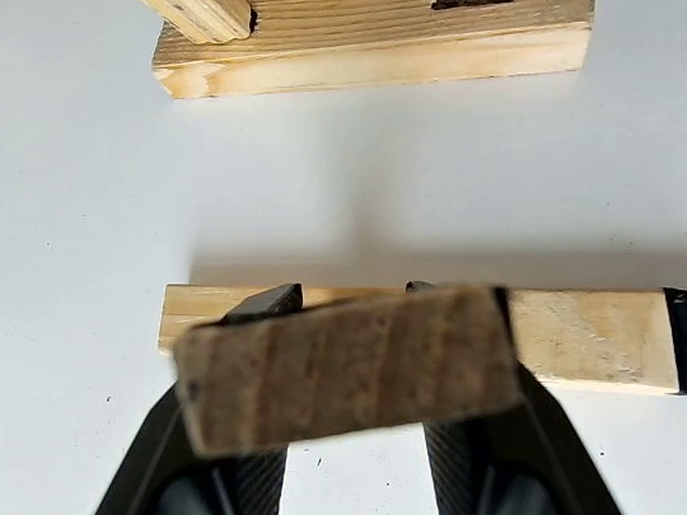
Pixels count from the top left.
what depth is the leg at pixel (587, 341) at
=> The leg at pixel (587, 341) sits 12.9 centimeters from the camera.
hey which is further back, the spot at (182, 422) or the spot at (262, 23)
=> Between the spot at (182, 422) and the spot at (262, 23), the greater distance from the camera belongs to the spot at (262, 23).
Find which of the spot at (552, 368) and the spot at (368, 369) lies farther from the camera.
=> Comparing the spot at (368, 369) and the spot at (552, 368), the more distant object is the spot at (552, 368).
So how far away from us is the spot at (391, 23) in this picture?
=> The z-distance from the camera to the spot at (391, 23) is 17.9 centimeters.
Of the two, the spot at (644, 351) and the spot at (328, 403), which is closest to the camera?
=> Of the spot at (644, 351) and the spot at (328, 403), the lower depth value goes to the spot at (328, 403).
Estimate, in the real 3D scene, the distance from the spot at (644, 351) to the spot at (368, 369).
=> A straight line from the spot at (644, 351) to the spot at (368, 369) would be 11.7 centimeters long.
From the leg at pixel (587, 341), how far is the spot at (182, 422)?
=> Straight-line distance, the leg at pixel (587, 341) to the spot at (182, 422): 12.7 centimeters.
